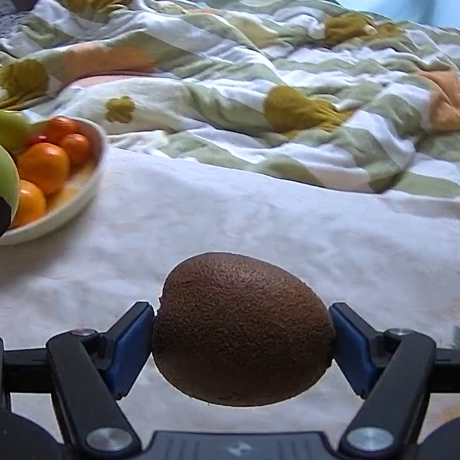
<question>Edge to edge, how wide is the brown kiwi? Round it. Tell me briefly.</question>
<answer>Roughly 0.05m.</answer>
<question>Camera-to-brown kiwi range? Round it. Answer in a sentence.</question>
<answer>I'd say 0.12m.</answer>
